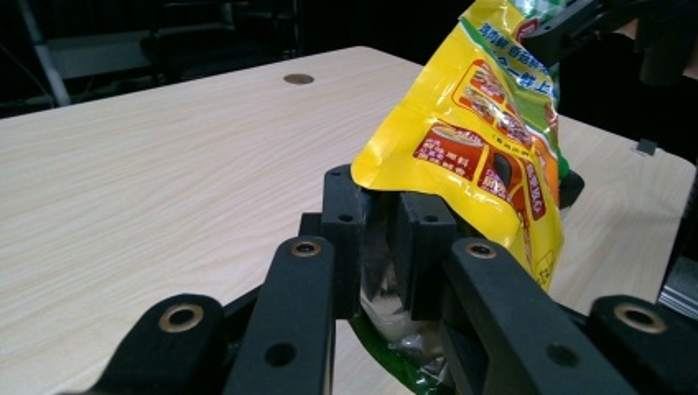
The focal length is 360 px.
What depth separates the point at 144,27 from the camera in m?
1.590

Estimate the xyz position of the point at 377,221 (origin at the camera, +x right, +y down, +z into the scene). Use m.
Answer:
(0.008, 0.007, 0.101)

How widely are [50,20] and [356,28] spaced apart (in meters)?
1.284

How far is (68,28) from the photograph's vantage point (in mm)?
1527

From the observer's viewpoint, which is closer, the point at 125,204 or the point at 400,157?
the point at 400,157

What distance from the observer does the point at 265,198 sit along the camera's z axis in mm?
334

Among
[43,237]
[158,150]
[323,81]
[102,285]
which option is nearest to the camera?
[102,285]

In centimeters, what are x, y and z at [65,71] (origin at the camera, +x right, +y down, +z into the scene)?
(-107.9, -48.1, 134.6)

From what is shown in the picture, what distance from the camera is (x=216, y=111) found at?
46.5 centimetres

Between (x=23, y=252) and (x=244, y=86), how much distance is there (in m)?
0.357

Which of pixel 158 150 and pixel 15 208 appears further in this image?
pixel 158 150

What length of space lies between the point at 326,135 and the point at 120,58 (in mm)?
1416

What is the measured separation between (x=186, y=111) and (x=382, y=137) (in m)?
0.425

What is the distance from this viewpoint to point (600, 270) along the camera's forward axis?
29.8 centimetres

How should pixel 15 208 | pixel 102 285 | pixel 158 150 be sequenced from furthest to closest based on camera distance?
pixel 158 150, pixel 15 208, pixel 102 285

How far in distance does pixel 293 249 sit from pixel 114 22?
2.052m

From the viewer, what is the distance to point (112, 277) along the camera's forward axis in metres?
0.251

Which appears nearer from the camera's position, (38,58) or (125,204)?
(125,204)

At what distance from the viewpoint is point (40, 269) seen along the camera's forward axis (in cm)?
25.0

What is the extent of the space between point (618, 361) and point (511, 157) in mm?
71

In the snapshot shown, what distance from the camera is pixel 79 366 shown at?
0.663 ft

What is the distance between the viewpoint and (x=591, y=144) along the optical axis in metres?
0.488

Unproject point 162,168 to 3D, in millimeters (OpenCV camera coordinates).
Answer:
(-187, -29, 356)
